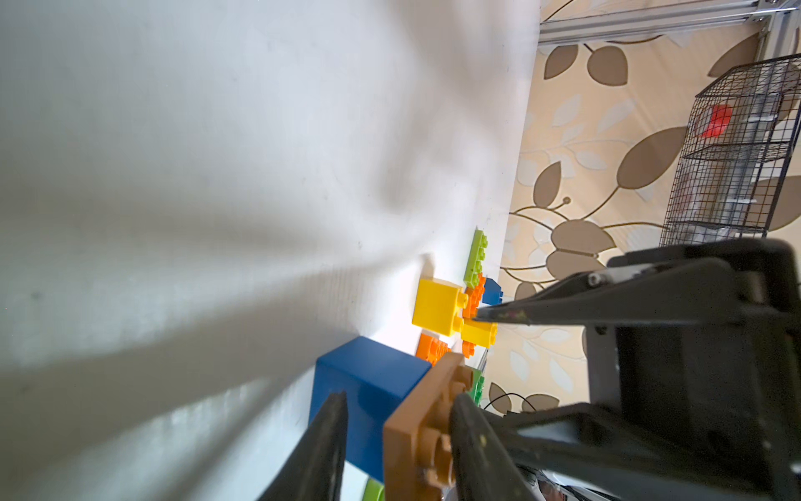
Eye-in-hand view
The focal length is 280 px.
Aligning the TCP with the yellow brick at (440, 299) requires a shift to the right.
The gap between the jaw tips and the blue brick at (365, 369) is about 2.0 cm.
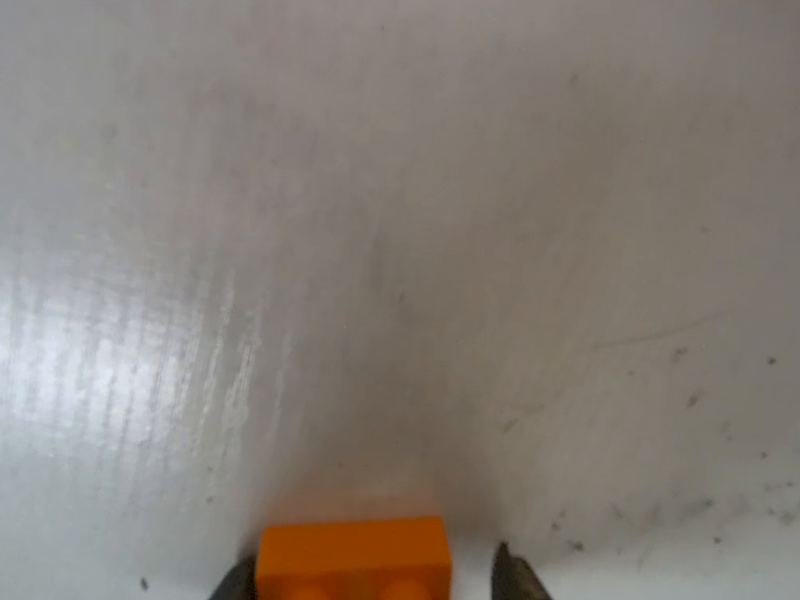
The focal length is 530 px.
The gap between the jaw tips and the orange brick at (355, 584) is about 1.2 cm.
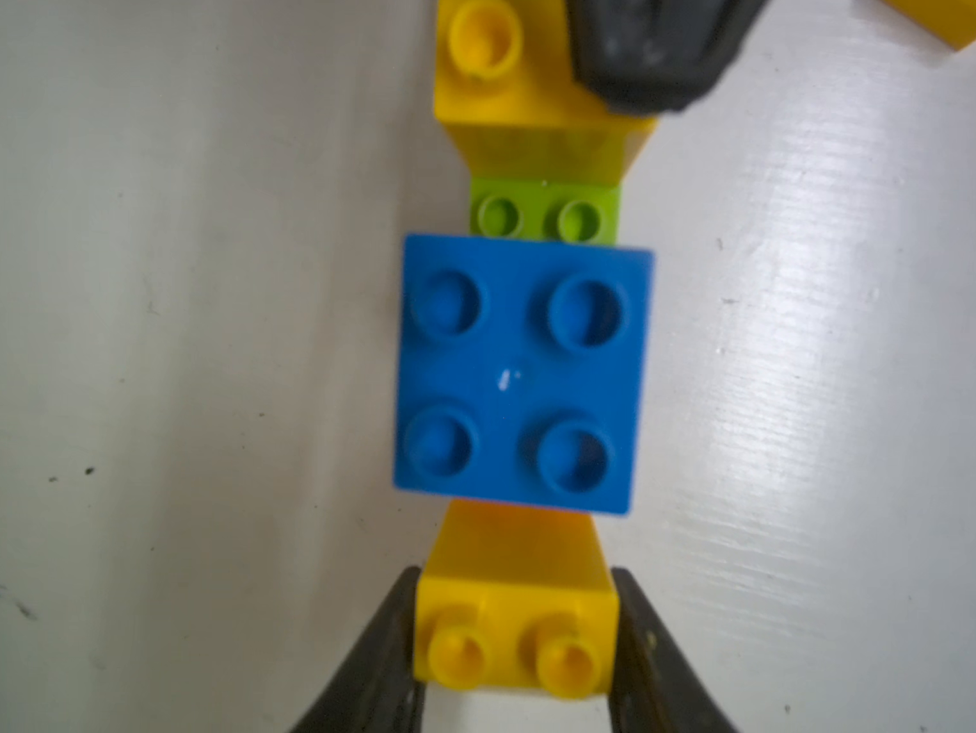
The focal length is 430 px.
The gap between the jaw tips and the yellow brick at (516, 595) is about 2.7 cm.
